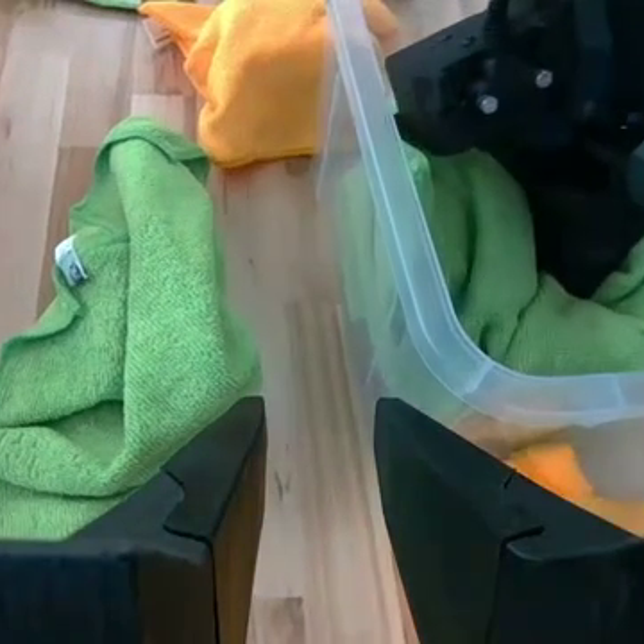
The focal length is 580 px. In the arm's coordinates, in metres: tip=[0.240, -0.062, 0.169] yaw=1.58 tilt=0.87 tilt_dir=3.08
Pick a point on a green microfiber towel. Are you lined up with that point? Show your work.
Green microfiber towel: at (61, 423)
Going straight down, the gripper lands at: (266, 564)
Error right in the image ≈ -0.097 m
Error up in the image ≈ 0.057 m
Image right, in the arm's axes = (cos(yaw), sin(yaw)) = (cos(1.58), sin(1.58)) = (-0.009, 1.000)
Image up, in the arm's axes = (-sin(yaw), cos(yaw)) = (-1.000, -0.009)
Move = error right · image right + error up · image up = -0.097 · (-0.009, 1.000) + 0.057 · (-1.000, -0.009) = (-0.056, -0.098) m
New position = tip + move = (0.240, -0.062) + (-0.056, -0.098) = (0.184, -0.160) m
Distance to move = √((-0.056)² + (-0.098)²) = 0.113 m
Lined up (within 0.02 m)? 0.113 ≥ 0.02, so no
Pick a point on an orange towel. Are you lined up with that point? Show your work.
Orange towel: at (253, 43)
Going straight down, the gripper lands at: (266, 564)
Error right in the image ≈ -0.014 m
Error up in the image ≈ 0.280 m
Image right, in the arm's axes = (cos(yaw), sin(yaw)) = (cos(1.58), sin(1.58)) = (-0.009, 1.000)
Image up, in the arm's axes = (-sin(yaw), cos(yaw)) = (-1.000, -0.009)
Move = error right · image right + error up · image up = -0.014 · (-0.009, 1.000) + 0.280 · (-1.000, -0.009) = (-0.280, -0.017) m
New position = tip + move = (0.240, -0.062) + (-0.280, -0.017) = (-0.040, -0.079) m
Distance to move = √((-0.280)² + (-0.017)²) = 0.281 m
Lined up (within 0.02 m)? 0.281 ≥ 0.02, so no
